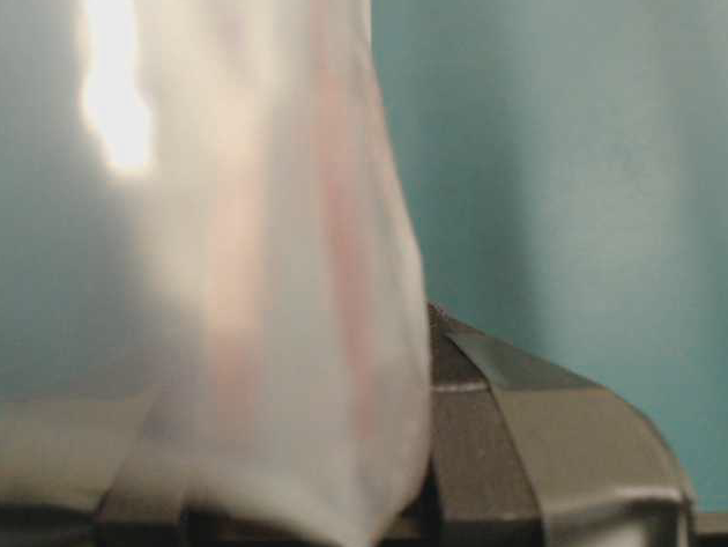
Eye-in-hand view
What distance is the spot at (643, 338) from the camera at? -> 15.3 cm
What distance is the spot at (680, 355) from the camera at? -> 14.9 cm
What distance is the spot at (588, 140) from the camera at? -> 15.4 cm
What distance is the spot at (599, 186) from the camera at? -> 15.3 cm
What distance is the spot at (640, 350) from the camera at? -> 16.1 cm
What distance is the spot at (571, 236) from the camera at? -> 15.1 cm
